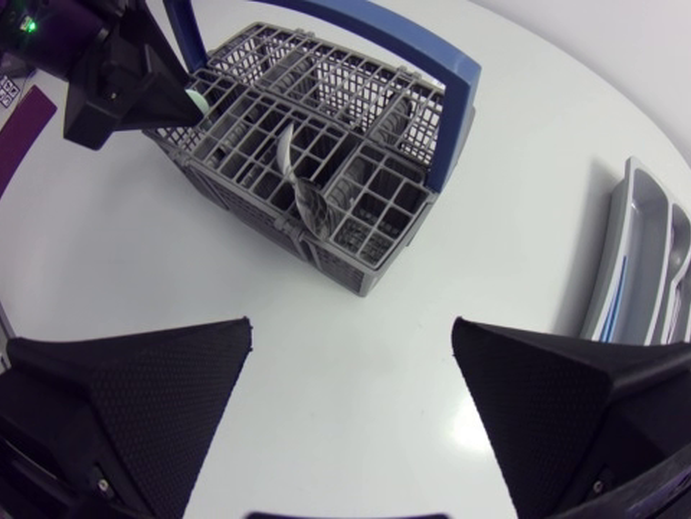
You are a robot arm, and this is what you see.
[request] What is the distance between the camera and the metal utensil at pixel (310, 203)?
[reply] 16 cm
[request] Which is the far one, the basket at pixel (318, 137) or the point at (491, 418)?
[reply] The basket at pixel (318, 137)
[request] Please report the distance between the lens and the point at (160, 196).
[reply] 33 cm
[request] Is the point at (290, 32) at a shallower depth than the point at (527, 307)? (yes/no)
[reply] Yes
